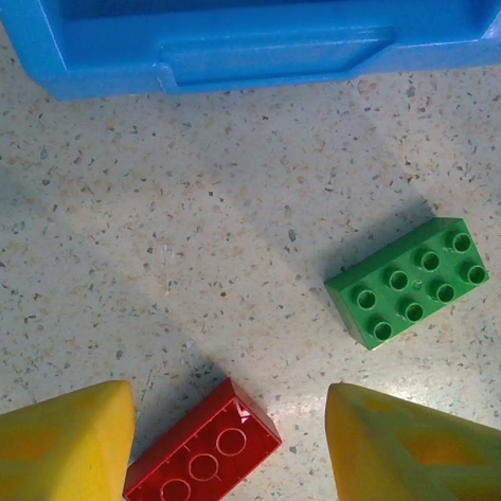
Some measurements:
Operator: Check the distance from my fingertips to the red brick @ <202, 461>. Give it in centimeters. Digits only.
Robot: 9.8
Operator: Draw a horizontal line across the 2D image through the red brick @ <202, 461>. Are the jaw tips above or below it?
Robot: above
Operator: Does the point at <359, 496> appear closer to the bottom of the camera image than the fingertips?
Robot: yes
